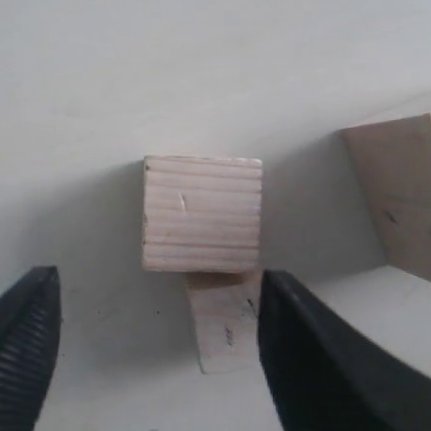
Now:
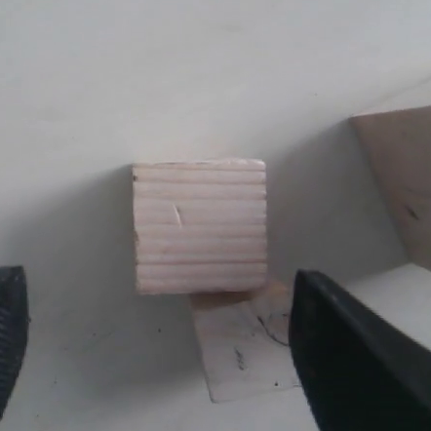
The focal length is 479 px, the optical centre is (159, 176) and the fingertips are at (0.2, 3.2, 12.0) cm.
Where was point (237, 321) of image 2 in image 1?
[228, 301]
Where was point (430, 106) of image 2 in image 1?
[406, 118]
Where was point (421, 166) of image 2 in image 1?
[399, 173]
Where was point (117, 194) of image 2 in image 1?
[128, 187]
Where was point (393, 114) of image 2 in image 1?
[375, 126]
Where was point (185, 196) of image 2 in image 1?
[190, 186]
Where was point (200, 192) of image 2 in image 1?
[203, 183]
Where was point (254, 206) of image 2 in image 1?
[250, 198]
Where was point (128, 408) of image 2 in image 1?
[127, 381]
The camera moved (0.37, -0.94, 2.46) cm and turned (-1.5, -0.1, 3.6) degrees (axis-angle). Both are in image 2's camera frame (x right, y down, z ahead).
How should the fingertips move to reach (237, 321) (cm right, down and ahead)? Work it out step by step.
In image 1: (228, 301)
Lens distortion: small
Corrected for the turn = (228, 301) rotated by (1.5, 0.1, -3.6) degrees = (236, 283)
Disparity in y = 283 - 321 = -38 px
Pixels from centre = 283 - 176 = 107 px
Depth = (focal length * move down - pixels from centre * move ahead) / disparity = (479 * (-0.94) - 107 * 2.46) / (-38) = (-450.26 - 263.22) / (-38) = -713.48 / (-38) = 18.8 cm
Right of the camera = (x - centre x) * depth / focal length = (237 - 159) * 18.8 / 479 = 3.1 cm
Down from the camera = (y - centre y) * depth / focal length = (321 - 176) * 18.8 / 479 = 5.7 cm
From the fingertips = (right, down, depth) - fingertips = (3.1, 5.7, 18.8) - (0.2, 3.2, 12.0) = (2.9, 2.5, 6.8) cm
Between the fingers? no
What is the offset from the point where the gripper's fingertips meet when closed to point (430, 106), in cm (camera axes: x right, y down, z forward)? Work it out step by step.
In image 1: (406, 118)
Lens distortion: small
Corrected for the turn = (406, 118) rotated by (1.5, 0.1, -3.6) degrees = (403, 90)
Disparity in x = 403 - 430 = -27 px
Pixels from centre = 403 - 159 = 244 px
Depth = (focal length * move right - pixels from centre * move ahead) / disparity = (479 * 0.37 - 244 * 2.46) / (-27) = (177.23 - 600.24) / (-27) = -423.01 / (-27) = 15.7 cm
Right of the camera = (x - centre x) * depth / focal length = (430 - 159) * 15.7 / 479 = 8.9 cm
Down from the camera = (y - centre y) * depth / focal length = (106 - 176) * 15.7 / 479 = -2.3 cm
From the fingertips = (right, down, depth) - fingertips = (8.9, -2.3, 15.7) - (0.2, 3.2, 12.0) = (8.7, -5.5, 3.7) cm
Between the fingers? no
